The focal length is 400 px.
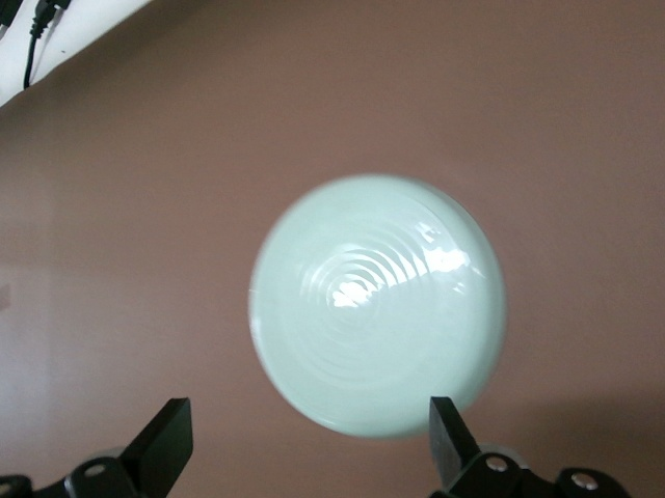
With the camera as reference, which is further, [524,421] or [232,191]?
[232,191]

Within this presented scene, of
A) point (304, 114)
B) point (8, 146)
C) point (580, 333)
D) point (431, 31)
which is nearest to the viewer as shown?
point (580, 333)

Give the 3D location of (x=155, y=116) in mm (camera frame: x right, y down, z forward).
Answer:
(-180, -137, 400)

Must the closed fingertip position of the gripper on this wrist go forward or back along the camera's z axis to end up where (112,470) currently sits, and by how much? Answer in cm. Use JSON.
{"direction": "back", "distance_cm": 6.0}

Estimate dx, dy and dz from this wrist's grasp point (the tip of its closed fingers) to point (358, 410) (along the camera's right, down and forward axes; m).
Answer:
(0.024, 0.027, 0.064)

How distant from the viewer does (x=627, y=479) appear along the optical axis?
201 mm

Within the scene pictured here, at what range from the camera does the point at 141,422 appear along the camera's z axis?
358 millimetres

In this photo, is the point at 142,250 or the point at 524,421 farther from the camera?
the point at 142,250

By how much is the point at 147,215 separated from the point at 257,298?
0.619ft

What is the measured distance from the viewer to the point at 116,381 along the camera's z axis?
1.246 feet

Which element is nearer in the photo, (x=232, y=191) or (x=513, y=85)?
(x=513, y=85)

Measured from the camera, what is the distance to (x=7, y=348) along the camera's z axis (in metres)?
0.47

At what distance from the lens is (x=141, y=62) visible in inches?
16.62

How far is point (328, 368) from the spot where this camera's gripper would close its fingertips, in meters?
0.08

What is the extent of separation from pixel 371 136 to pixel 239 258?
5.64 inches

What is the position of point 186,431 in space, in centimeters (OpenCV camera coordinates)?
(-5.5, 6.5, 14.6)

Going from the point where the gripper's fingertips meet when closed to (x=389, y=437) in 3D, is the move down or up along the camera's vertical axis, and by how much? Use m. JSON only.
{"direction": "down", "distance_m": 0.042}

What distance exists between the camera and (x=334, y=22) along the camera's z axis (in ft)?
1.04

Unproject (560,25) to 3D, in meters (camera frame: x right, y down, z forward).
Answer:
(0.136, -0.138, 0.241)

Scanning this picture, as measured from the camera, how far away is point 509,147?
0.25 metres

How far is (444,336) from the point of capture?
212mm

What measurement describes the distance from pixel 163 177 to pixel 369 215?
0.24 metres

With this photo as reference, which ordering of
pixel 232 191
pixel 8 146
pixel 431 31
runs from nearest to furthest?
1. pixel 431 31
2. pixel 232 191
3. pixel 8 146

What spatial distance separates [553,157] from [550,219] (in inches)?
1.46

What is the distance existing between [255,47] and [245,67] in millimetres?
20

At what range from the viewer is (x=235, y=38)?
0.37 metres

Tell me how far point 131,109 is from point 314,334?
0.33 meters
